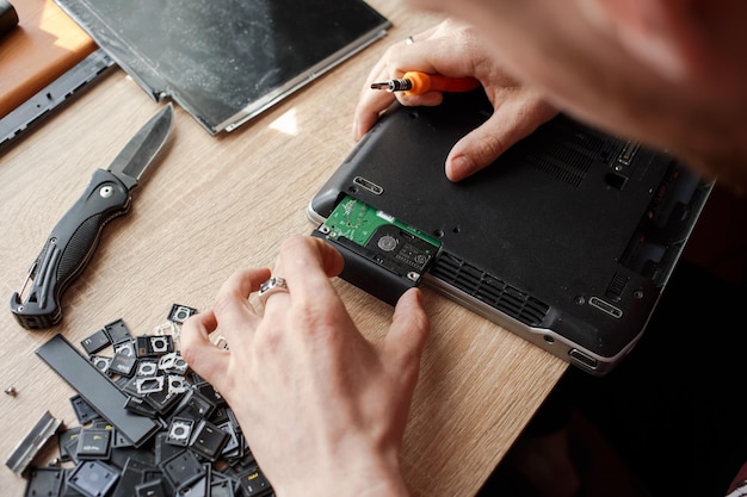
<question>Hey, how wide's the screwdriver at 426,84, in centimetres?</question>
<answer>1.4 cm</answer>
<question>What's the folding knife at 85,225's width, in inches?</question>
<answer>1.1 in</answer>
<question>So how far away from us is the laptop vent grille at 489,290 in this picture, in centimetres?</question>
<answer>78.0 cm</answer>
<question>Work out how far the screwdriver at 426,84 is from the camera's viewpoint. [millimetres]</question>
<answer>837 mm</answer>
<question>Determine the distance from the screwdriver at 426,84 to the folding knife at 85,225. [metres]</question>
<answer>0.260 m</answer>
